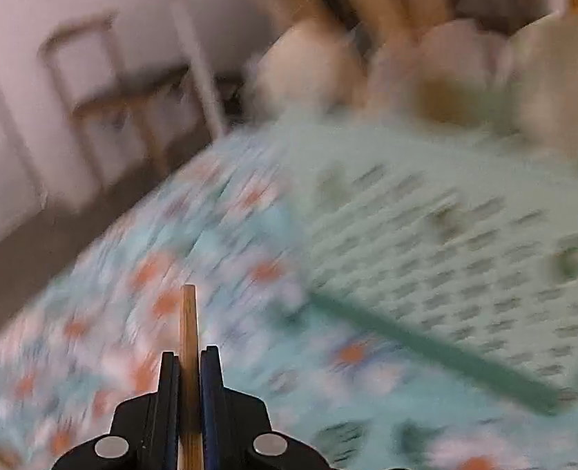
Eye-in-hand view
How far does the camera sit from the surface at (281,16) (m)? 1.73m.
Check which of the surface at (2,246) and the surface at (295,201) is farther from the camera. The surface at (2,246).
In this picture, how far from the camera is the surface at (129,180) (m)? 1.71m.
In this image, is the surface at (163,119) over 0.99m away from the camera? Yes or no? Yes.
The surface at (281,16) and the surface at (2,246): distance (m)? 1.58m.
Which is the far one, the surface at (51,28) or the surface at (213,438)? The surface at (51,28).
